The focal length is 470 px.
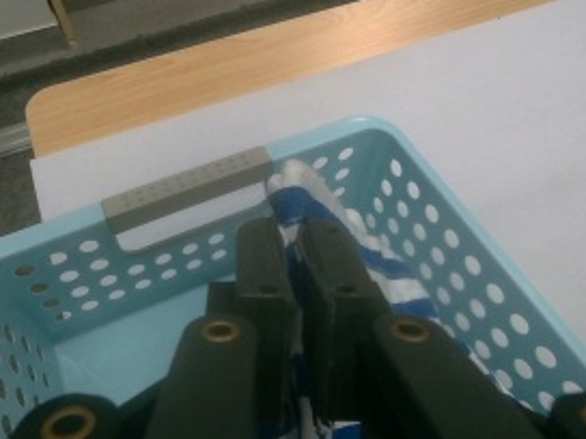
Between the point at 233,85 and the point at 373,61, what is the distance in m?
0.115

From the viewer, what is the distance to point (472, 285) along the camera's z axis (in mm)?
218

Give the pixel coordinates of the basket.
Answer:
(138,244)

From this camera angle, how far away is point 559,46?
1.357 ft

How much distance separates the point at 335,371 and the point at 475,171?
0.286m

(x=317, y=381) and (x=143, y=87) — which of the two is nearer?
(x=317, y=381)

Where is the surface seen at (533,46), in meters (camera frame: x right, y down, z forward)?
(0.196, -0.143, 0.412)

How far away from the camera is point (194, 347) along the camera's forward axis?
6.7 cm

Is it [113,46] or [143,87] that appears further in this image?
[113,46]

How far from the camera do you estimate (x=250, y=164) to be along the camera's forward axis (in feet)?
0.712

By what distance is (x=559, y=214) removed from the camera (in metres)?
0.321

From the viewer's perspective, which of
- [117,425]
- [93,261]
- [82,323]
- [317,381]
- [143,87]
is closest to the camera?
[117,425]

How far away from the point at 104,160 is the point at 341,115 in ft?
0.572

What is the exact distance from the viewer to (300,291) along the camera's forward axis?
94mm

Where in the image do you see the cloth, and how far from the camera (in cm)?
(322, 201), 13.7 cm

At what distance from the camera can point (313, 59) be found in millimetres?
416

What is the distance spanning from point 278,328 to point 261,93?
30.2 cm

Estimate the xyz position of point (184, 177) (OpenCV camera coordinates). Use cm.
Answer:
(-5.0, -1.9, 21.0)

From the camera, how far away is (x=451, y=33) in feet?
1.360
